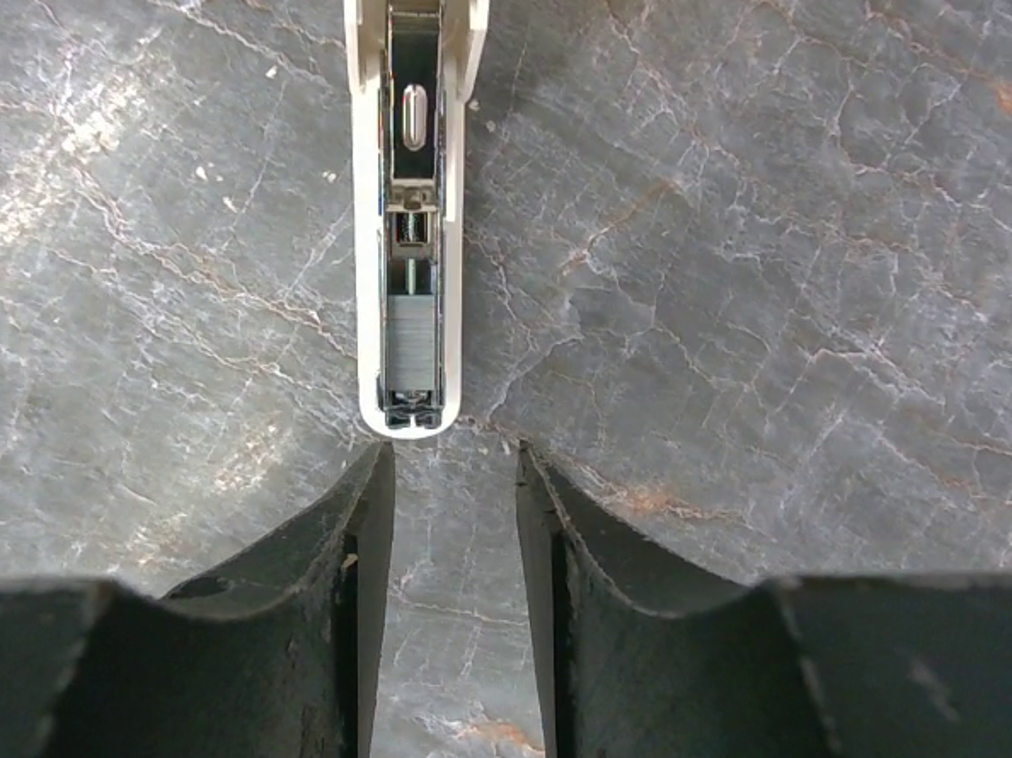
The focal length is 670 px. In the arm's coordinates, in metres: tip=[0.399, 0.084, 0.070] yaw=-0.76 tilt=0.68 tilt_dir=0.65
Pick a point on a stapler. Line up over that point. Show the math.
Stapler: at (404, 206)
Where the gripper would land: (437, 419)
Error right in the image ≈ -0.008 m
Error up in the image ≈ 0.056 m
Image right, in the arm's axes = (cos(yaw), sin(yaw)) = (cos(-0.76), sin(-0.76)) = (0.725, -0.689)
Image up, in the arm's axes = (-sin(yaw), cos(yaw)) = (0.689, 0.725)
Move = error right × image right + error up × image up = -0.008 × (0.725, -0.689) + 0.056 × (0.689, 0.725) = (0.033, 0.046) m
New position = tip + move = (0.399, 0.084) + (0.033, 0.046) = (0.432, 0.130) m
Length of the move = √(0.033² + 0.046²) = 0.057 m
Lined up before the move (within 0.02 m)? 0.057 ≥ 0.02, so no
